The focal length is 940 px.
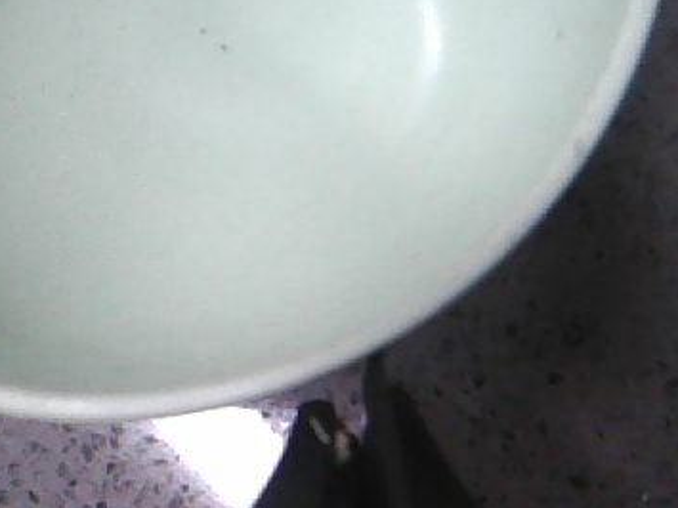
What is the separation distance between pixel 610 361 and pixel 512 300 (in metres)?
0.019

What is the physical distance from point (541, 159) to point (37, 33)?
0.102 meters

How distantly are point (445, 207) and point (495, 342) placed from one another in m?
0.032

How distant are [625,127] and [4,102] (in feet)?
0.357

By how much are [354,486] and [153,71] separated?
0.102 meters

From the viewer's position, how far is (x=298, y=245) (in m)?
0.156

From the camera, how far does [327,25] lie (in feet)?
0.558

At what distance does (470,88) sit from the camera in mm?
153

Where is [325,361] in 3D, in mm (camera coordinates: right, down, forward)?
(-2, 12, 108)

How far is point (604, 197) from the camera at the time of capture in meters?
0.163

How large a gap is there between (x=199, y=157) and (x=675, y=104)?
0.084 m

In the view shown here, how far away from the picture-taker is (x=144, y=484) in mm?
165

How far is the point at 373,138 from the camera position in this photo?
163 millimetres

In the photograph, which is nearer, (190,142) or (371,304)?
(371,304)

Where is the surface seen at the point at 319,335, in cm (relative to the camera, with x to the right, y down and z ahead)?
(-0.2, 1.0, 11.8)

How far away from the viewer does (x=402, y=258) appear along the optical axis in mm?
136

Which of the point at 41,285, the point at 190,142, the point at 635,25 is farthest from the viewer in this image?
the point at 190,142

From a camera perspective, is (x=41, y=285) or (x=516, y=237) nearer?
(x=516, y=237)

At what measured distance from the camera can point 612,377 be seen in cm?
15.8

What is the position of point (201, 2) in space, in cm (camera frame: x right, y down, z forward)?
(-2.6, -4.7, 17.4)

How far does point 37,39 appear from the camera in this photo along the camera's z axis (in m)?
0.169

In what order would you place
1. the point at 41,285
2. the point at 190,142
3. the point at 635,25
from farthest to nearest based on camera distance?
1. the point at 190,142
2. the point at 41,285
3. the point at 635,25
